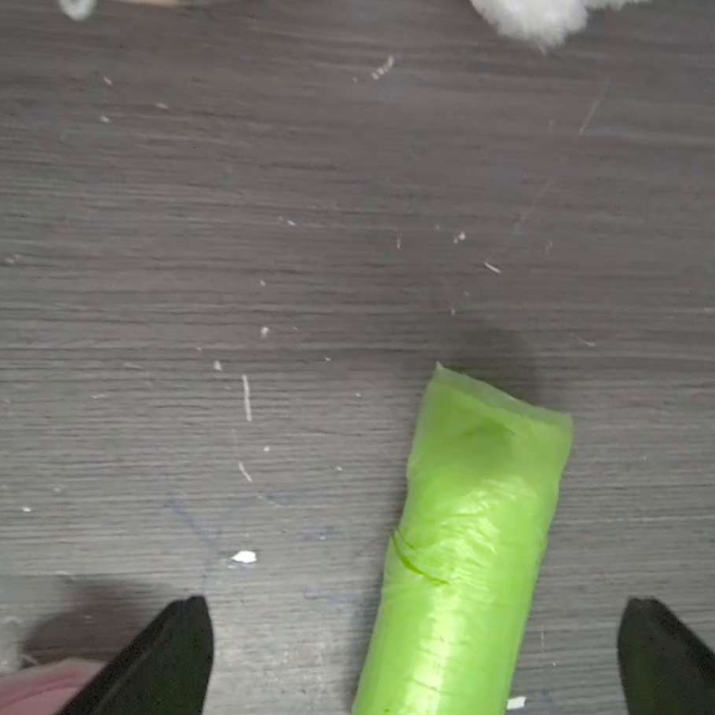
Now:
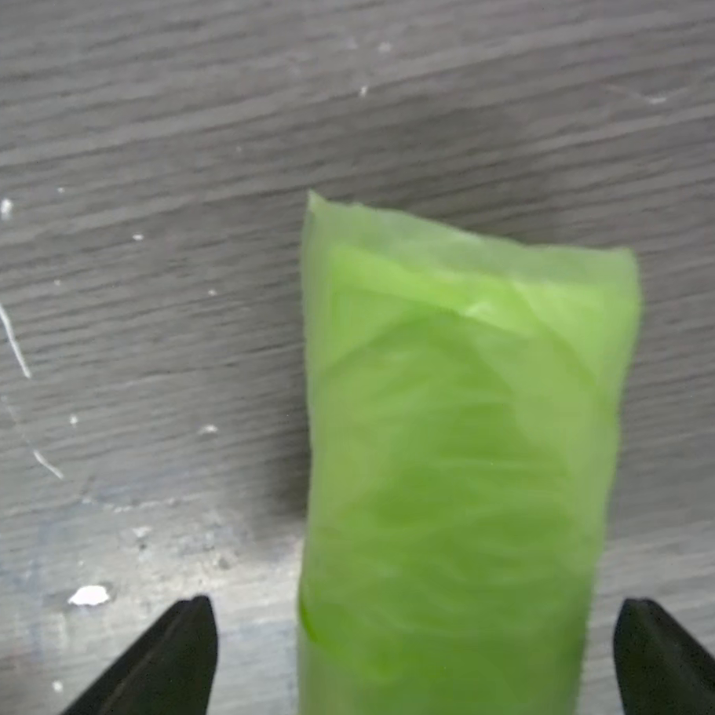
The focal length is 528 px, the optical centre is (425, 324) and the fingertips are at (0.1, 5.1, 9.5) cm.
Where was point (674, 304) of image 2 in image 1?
[590, 447]
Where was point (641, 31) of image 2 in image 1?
[586, 311]
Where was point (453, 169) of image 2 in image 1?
[489, 357]
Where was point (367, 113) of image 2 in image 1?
[453, 322]
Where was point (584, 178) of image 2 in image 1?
[552, 374]
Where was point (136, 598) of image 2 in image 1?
[270, 563]
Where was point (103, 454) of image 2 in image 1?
[277, 471]
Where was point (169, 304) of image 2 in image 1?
[334, 396]
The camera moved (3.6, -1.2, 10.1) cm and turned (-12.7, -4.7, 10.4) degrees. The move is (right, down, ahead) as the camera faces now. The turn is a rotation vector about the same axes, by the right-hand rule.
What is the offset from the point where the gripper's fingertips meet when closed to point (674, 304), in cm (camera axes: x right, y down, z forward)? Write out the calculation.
In image 1: (590, 447)
Lens distortion: small, but non-square pixels can throw off triangulation
Depth by eye ~ 11.3 cm
Right of the camera = (x - centre x) * depth / focal length = (674 - 425) * 11.3 / 528 = 5.3 cm
Down from the camera = (y - centre y) * depth / focal length = (304 - 324) * 11.3 / 528 = -0.4 cm
From the fingertips = (right, down, depth) - fingertips = (5.3, -0.4, 11.3) - (0.1, 5.1, 9.5) = (5.2, -5.5, 1.8) cm
Between the fingers? no
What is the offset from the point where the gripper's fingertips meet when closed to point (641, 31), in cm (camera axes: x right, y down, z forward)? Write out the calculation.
In image 1: (586, 311)
Lens distortion: small, but non-square pixels can throw off triangulation
Depth by eye ~ 10.5 cm
Right of the camera ~ 4.3 cm
Down from the camera ~ -5.5 cm
From the fingertips = (right, down, depth) - fingertips = (4.3, -5.5, 10.5) - (0.1, 5.1, 9.5) = (4.2, -10.6, 1.0) cm
Between the fingers? no
